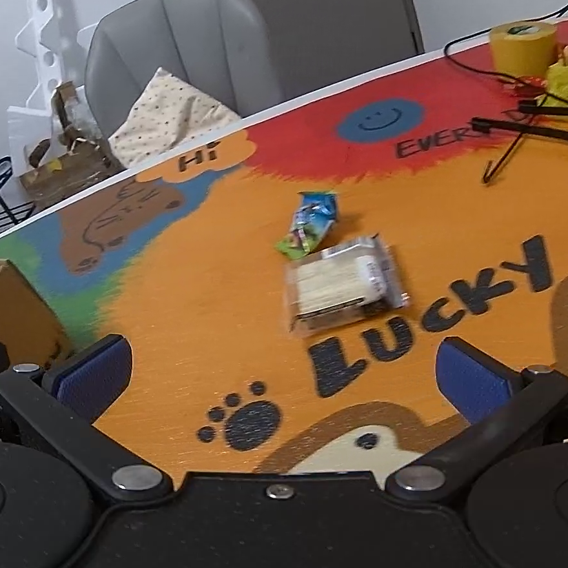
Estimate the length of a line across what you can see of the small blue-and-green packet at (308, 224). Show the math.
Physical span: about 3.0 cm
Endpoints: (293, 217), (328, 233)
Span in pixels = sqrt((328 - 293)^2 + (233 - 217)^2) = 38 px
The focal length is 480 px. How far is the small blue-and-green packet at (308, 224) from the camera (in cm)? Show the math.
Depth = focal length * physical span / span in pixels = 480 * 3.0 / 38 = 37.9 cm
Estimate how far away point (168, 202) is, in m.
0.525
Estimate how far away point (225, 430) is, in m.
0.277
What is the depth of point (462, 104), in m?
0.479
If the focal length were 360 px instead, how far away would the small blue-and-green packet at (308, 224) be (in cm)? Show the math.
Depth = focal length * physical span / span in pixels = 360 * 3.0 / 38 = 28.4 cm
